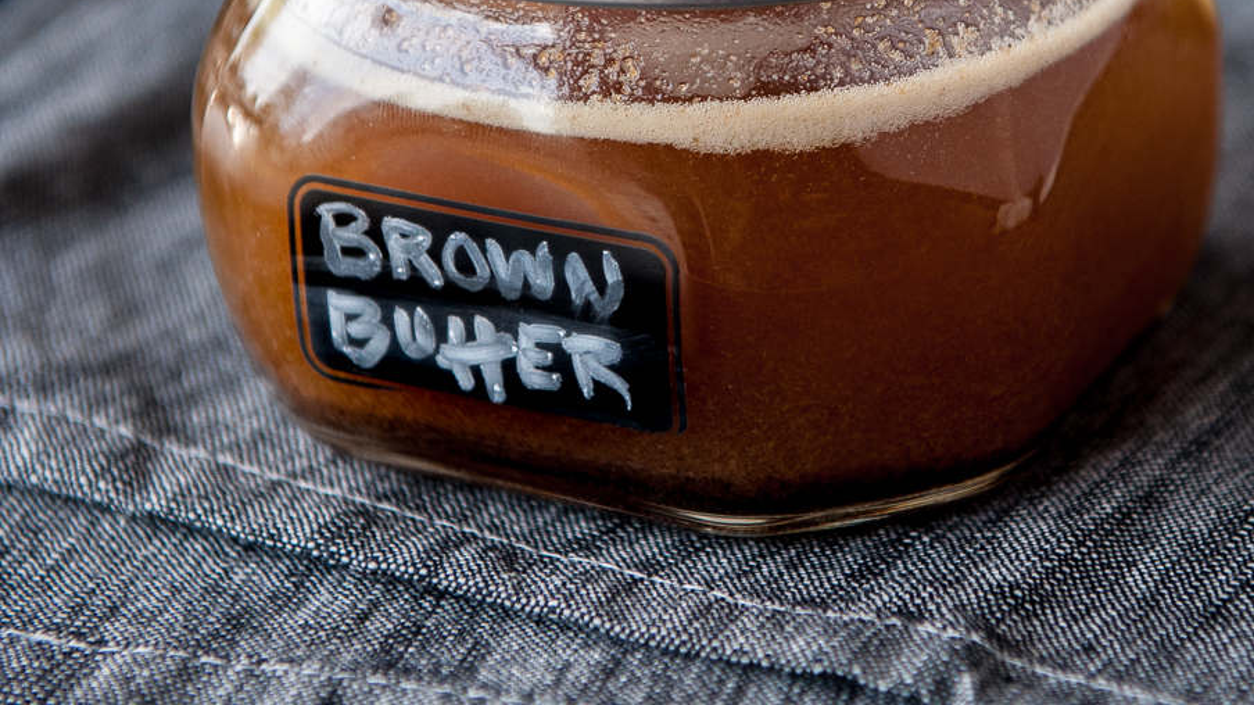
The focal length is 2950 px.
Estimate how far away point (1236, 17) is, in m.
0.455
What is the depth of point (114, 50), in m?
0.445
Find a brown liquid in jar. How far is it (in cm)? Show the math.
Pixel: (770, 200)
Endpoints: (208, 200), (1207, 200)
Apparent size = 1207 - 208 = 999 px
Real size: about 10.8 cm
Depth = focal length * real size / apparent size = 2950 * 10.8 / 999 = 31.9 cm
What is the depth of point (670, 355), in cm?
31.5
